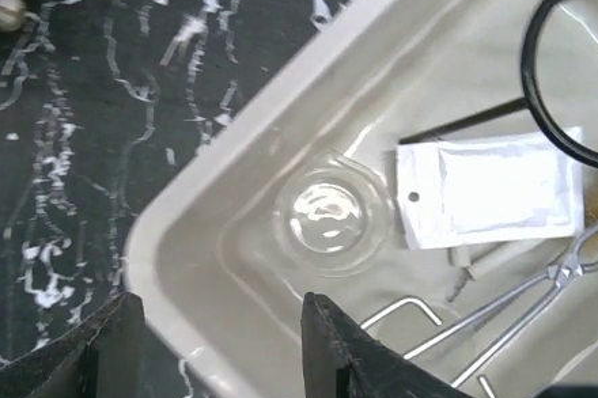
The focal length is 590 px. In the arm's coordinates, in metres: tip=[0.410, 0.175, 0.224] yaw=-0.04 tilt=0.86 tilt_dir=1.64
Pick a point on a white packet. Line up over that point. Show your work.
White packet: at (488, 189)
Spot straight below the gripper: (273, 259)
Error right in the image ≈ 0.120 m
Error up in the image ≈ 0.040 m
Image right, in the arm's axes = (cos(yaw), sin(yaw)) = (cos(-0.04), sin(-0.04)) = (0.999, -0.040)
Image up, in the arm's axes = (-sin(yaw), cos(yaw)) = (0.040, 0.999)
Move = error right · image right + error up · image up = 0.120 · (0.999, -0.040) + 0.040 · (0.040, 0.999) = (0.121, 0.035) m
New position = tip + move = (0.410, 0.175) + (0.121, 0.035) = (0.531, 0.210) m
Length of the move = √(0.121² + 0.035²) = 0.126 m
Lined up before the move (within 0.02 m)? 0.126 ≥ 0.02, so no
